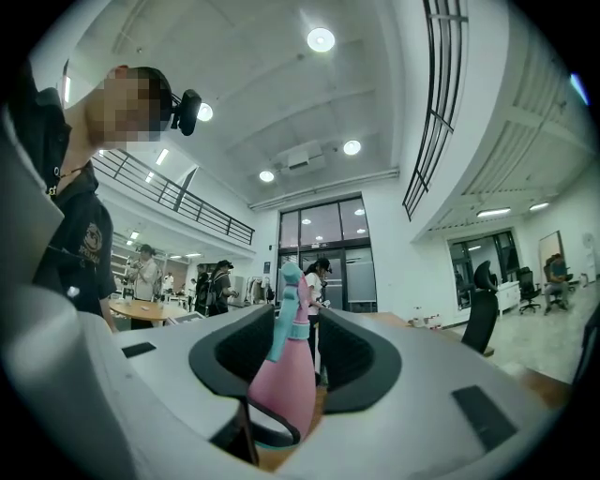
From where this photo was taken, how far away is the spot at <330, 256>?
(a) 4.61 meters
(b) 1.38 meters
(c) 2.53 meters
a
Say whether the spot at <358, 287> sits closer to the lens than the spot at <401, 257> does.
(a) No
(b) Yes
a
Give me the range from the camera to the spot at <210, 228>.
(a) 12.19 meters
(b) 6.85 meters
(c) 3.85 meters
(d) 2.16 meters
c
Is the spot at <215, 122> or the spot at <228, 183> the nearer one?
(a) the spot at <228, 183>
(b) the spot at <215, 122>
b
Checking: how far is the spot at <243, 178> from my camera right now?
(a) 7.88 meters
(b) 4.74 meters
b
